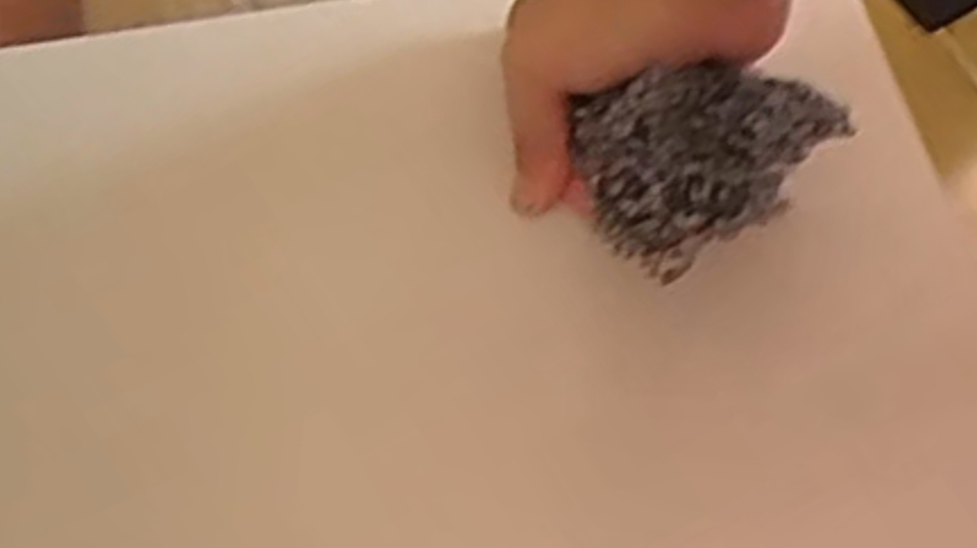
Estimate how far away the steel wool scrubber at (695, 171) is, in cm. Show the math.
Edges: (569, 132), (855, 132)
Actual span ≈ 8.5 cm
Span in pixels = 855 - 569 = 286 px
Focal length ≈ 1280 px
Distance from the camera = focal length * actual span / span in pixels = 1280 * 8.5 / 286 = 38.0 cm
